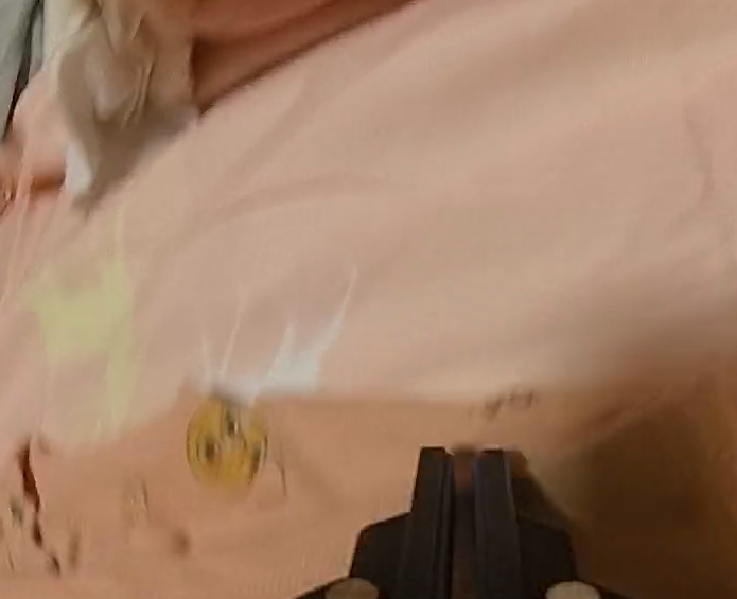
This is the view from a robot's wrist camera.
Input: How far into the scene is the spot at (281, 307), counting from the camera in millimeters? No need to be exact. Return JSON.
Output: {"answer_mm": 177}
Input: Say how far the spot at (198, 7) is from the spot at (179, 176). In millimeters, please. No need to be exact. Return JSON.
Output: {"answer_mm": 63}
Input: From the camera's point of view, is the spot at (441, 416) or the spot at (102, 215) farther away? Return JSON.
Output: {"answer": "spot at (102, 215)"}
Input: The spot at (527, 506) or the spot at (198, 7), which one's closer? Return JSON.
Output: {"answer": "spot at (527, 506)"}
Input: How far into the scene is the spot at (724, 301), counting from the camera in millimeters? No need to be exact. Return JSON.
Output: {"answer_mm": 109}
Input: i need the depth for the spot at (179, 176)
In millimeters, please. No need to be exact. Return JSON.
Output: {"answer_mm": 216}
Input: How far off is the spot at (102, 215) from the spot at (441, 416) in millimeters? No need to be exact. Return JSON.
Output: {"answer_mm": 169}
Input: How far is the spot at (281, 307) to the spot at (724, 301) in millimeters? No need to be exact. Return JSON.
Output: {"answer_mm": 113}
